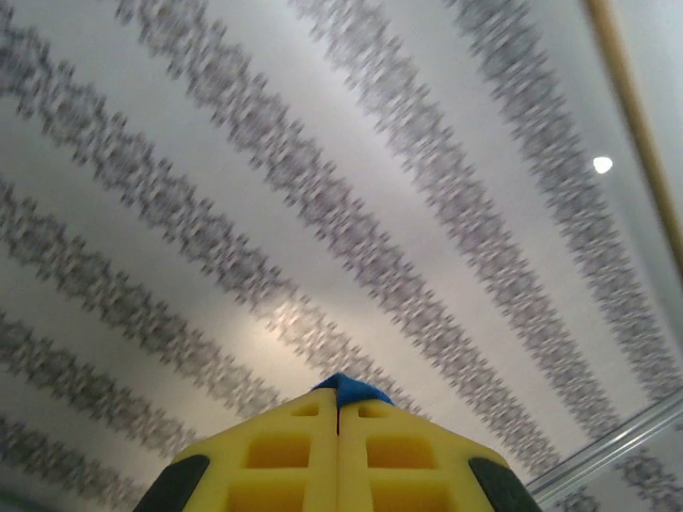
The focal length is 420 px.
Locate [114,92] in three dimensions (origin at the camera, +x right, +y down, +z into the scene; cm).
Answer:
(-21.4, -16.3, 40.5)

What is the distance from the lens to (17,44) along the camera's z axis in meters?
0.372

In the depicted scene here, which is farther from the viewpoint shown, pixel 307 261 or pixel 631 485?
pixel 631 485

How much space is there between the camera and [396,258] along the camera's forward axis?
22.09 inches

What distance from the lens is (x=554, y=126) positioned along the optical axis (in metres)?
0.521

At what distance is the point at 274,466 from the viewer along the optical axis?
0.074 meters

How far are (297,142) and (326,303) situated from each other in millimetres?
218

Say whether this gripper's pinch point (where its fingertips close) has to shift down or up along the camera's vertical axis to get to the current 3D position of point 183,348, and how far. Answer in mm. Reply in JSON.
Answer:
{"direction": "down", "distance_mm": 83}

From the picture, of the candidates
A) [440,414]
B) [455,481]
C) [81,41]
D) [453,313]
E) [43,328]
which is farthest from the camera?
[440,414]

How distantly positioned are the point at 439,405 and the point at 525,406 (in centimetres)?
17.4

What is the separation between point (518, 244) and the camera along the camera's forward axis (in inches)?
23.33

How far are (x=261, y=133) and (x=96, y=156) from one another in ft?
0.561

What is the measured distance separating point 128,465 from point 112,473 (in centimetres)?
2.6

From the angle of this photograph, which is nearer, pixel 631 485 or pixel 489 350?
pixel 489 350

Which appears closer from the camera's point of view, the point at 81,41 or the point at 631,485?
the point at 81,41

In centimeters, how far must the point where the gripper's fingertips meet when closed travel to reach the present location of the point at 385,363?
56.4

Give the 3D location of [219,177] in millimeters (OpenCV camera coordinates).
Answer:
(-127, -91, 464)

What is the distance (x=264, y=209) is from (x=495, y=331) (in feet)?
1.346

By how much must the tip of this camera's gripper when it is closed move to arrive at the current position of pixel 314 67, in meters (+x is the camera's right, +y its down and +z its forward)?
(-0.022, -0.233, 0.340)

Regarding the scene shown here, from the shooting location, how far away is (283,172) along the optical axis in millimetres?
477

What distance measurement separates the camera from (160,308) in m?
0.522

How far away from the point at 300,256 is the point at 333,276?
0.179ft

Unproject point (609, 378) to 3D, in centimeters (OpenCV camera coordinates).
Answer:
(50.1, 21.6, 75.5)

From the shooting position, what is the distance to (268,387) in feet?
2.012

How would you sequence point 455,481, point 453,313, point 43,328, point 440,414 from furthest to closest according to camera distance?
1. point 440,414
2. point 453,313
3. point 43,328
4. point 455,481

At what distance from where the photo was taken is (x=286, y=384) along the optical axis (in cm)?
61.7

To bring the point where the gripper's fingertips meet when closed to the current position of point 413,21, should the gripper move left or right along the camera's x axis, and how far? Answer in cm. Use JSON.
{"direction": "right", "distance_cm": 8.1}
